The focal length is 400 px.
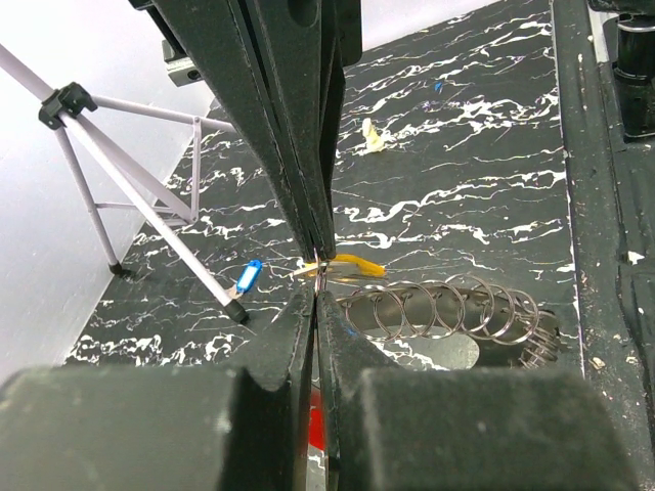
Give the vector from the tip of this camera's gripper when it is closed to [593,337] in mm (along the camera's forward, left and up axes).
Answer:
(159, -215, -51)

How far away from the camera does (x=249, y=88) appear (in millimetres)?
113

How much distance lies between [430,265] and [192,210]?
1.223ft

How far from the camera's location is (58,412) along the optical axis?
0.031 m

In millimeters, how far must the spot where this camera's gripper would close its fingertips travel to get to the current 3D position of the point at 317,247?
21

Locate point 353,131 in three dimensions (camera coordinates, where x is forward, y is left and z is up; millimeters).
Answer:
(603, -50, 176)

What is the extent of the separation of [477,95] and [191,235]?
1.551 ft

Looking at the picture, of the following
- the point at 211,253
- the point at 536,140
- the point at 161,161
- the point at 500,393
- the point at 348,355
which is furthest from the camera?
the point at 161,161

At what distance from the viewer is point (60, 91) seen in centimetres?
45.3

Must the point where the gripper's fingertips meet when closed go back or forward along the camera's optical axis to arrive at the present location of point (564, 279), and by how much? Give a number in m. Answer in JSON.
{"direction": "forward", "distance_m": 0.181}

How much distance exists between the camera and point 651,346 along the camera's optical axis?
0.278 metres

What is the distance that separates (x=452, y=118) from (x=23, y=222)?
0.649 metres

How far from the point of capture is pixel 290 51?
108mm

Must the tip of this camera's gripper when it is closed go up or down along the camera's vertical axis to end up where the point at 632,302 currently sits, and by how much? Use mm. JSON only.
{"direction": "down", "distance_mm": 23}

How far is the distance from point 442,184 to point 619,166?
0.164m

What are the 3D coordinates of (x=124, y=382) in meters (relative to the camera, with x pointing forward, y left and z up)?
(0.033, 0.016, -0.011)

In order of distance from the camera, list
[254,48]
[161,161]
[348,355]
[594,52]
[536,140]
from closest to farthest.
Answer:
[348,355] → [254,48] → [536,140] → [594,52] → [161,161]

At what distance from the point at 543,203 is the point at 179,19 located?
37.4 cm

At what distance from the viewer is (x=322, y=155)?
0.148m

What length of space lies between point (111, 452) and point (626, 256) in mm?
395

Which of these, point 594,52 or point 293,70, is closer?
point 293,70

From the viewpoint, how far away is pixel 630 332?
11.64 inches

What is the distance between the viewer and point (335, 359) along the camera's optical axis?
0.080 m

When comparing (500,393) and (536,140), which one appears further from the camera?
(536,140)

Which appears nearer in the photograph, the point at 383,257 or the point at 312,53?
the point at 312,53

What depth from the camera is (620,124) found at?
392 millimetres

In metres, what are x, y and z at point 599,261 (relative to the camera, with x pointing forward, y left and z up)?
(0.333, -0.235, -0.011)
